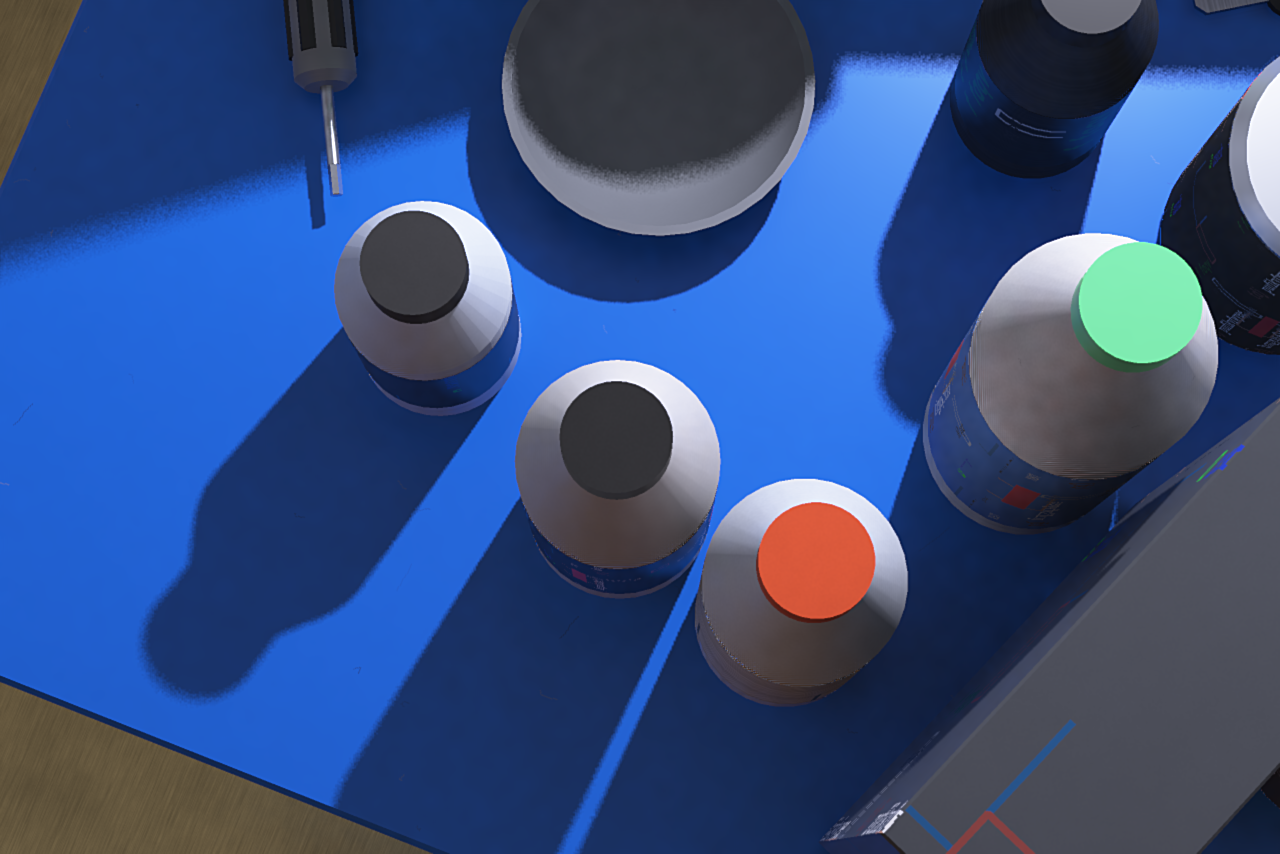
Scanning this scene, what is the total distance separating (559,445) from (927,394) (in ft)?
0.56

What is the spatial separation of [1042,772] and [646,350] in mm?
273

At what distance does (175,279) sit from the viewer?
34.04 inches

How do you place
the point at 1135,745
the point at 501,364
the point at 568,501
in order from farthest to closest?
the point at 501,364
the point at 568,501
the point at 1135,745

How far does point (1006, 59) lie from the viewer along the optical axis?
78.6 cm

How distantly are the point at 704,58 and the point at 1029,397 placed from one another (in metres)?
0.22

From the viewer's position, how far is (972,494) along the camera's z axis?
2.682ft

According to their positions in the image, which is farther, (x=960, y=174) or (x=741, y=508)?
(x=960, y=174)

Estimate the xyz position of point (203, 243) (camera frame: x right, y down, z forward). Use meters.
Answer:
(-0.140, -0.059, 0.866)

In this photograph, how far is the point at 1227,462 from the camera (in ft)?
2.09

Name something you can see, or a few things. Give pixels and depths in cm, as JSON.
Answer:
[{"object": "bottle", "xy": [798, 591], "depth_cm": 68.9}]

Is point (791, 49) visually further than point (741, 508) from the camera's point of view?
Yes

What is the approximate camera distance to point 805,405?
33.78 inches

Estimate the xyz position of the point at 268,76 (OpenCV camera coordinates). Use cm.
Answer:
(-12.0, -11.3, 87.5)

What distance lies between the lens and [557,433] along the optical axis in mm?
735

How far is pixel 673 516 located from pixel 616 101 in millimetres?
182

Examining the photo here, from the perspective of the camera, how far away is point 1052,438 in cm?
70.6

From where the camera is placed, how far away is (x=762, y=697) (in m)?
0.81
